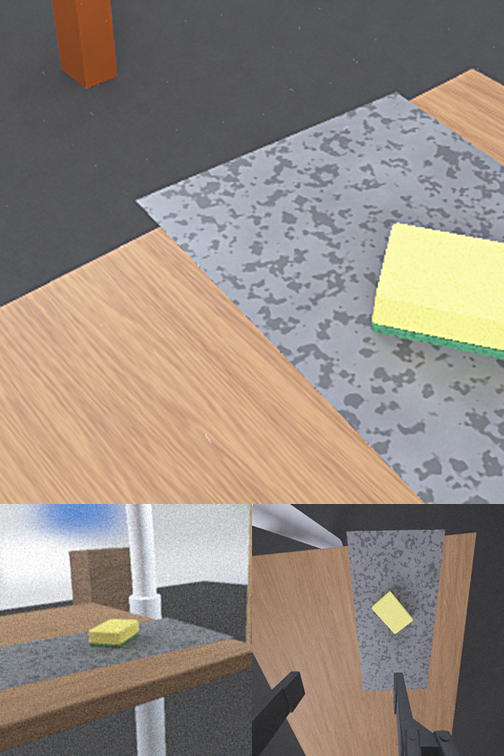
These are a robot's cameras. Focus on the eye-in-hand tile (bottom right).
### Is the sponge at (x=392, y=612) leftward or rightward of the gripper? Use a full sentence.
The lateral correction needed for the sponge at (x=392, y=612) is to the right.

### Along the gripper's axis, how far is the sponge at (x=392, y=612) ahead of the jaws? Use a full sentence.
The forward distance from the fingertips along the gripper's pointing direction to the sponge at (x=392, y=612) is 26.1 cm.

